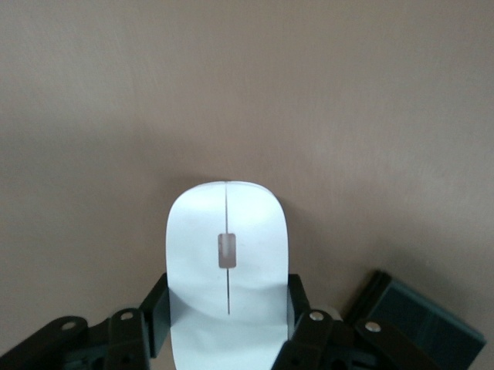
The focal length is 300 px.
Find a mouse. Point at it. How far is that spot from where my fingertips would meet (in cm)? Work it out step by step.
Where the fingertips would meet: at (230, 301), depth ≈ 16.4 cm
Mouse: at (227, 246), depth ≈ 13.5 cm
Ahead = object depth − fingertip depth = 13.5 − 16.4 = -2.9 cm
Right of the fingertips ≈ 0.0 cm
Down from the fingertips ≈ -3.6 cm
Total distance = √(ahead² + right² + down²) = √((-2.9)² + 0.0² + (-3.6)²) = 4.6 cm
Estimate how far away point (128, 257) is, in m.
0.170
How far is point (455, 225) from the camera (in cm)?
17.6
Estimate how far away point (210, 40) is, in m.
0.162
